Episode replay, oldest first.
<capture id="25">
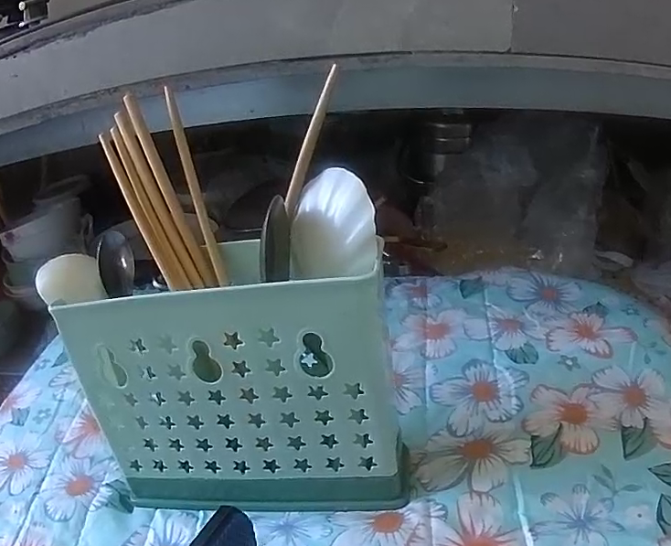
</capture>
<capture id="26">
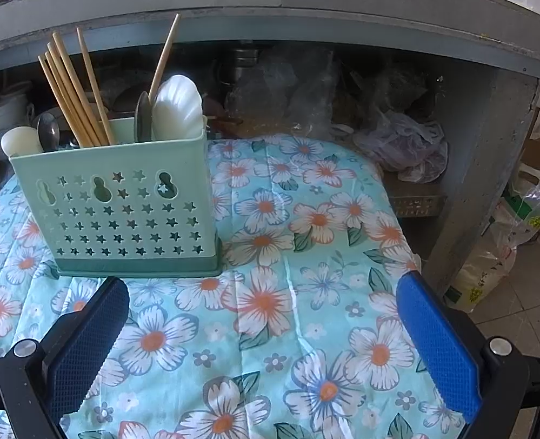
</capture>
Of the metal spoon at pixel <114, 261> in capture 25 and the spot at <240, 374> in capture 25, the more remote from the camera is the metal spoon at pixel <114, 261> in capture 25.
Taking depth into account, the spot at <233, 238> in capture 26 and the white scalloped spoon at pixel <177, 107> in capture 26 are 15.5 centimeters apart.
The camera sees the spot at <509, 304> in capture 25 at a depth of 46.0 centimeters.
